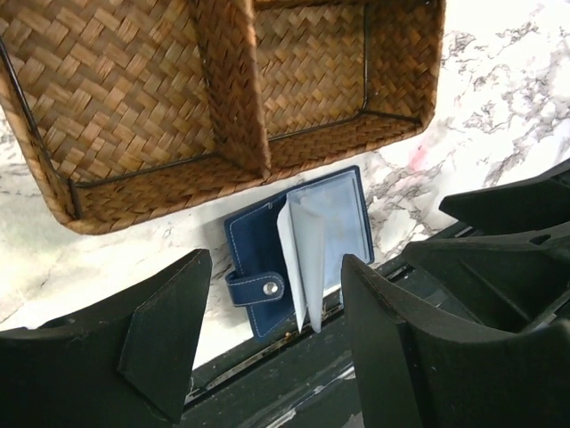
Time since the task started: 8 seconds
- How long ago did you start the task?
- 8 seconds
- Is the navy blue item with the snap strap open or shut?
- Open
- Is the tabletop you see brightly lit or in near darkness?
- Brightly lit
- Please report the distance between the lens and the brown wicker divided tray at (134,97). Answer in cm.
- Around 22.2 centimeters
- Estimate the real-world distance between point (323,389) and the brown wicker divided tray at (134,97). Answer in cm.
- Around 31.7 centimeters
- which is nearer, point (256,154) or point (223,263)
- Point (256,154)
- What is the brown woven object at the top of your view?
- It is a wicker tray divided into compartments.
